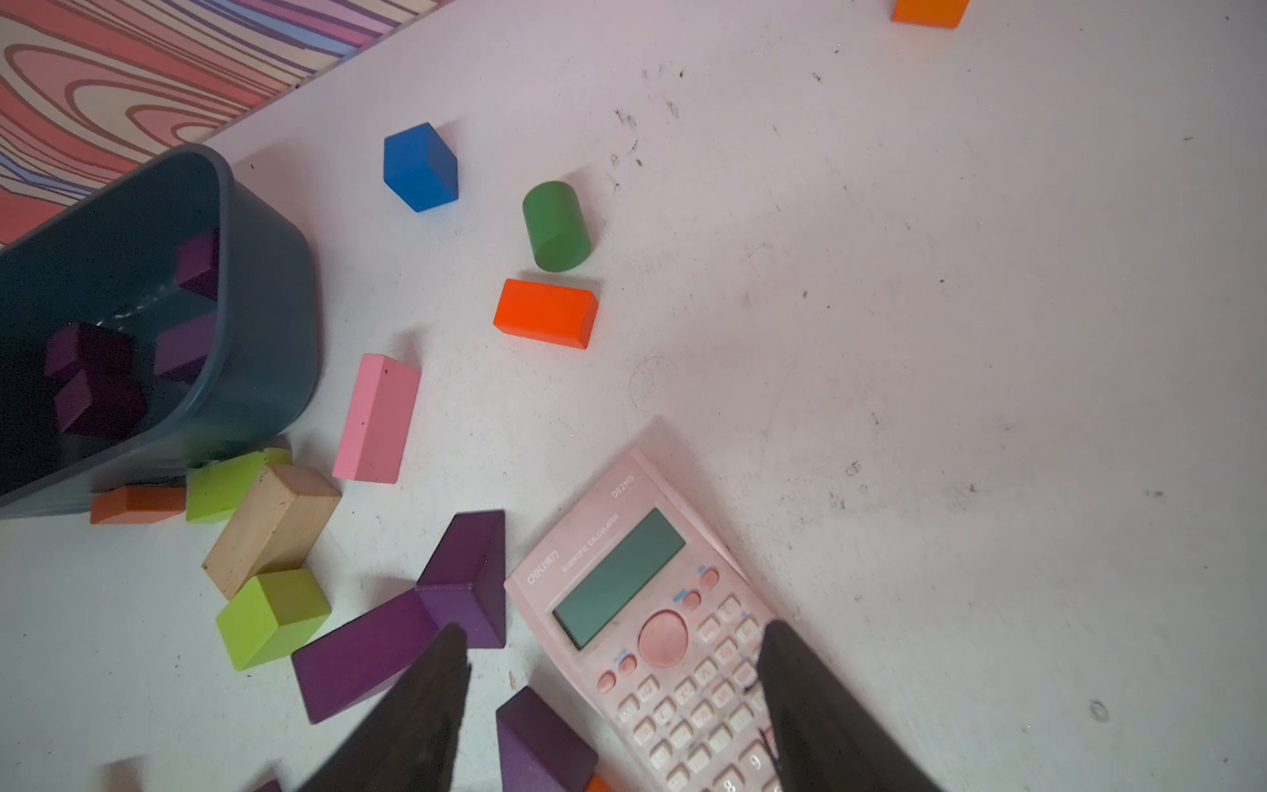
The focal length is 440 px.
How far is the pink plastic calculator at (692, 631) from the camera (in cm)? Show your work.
Physical span ≈ 7.8 cm
Edge pixels: (595, 707), (750, 586)
Span in pixels = √((750 − 595)² + (707 − 586)²) = 197 px
Depth = focal length × physical span ÷ span in pixels = 440 × 7.8 ÷ 197 = 17.4 cm
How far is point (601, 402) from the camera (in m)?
0.223
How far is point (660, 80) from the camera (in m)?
0.255
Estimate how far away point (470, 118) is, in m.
0.290
